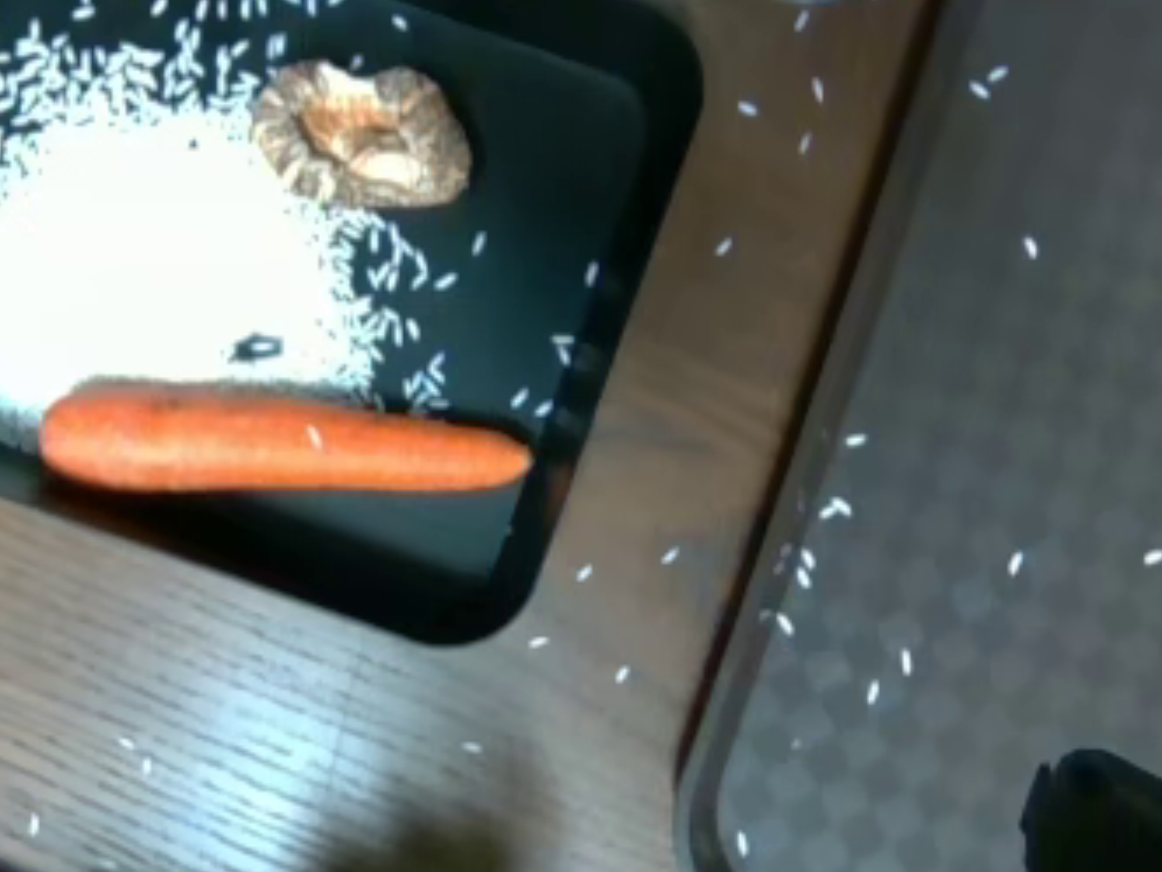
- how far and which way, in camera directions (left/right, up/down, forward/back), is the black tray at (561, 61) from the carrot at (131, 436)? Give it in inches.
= right 4.8, up 4.5, forward 1.2
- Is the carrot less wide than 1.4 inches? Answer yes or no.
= yes
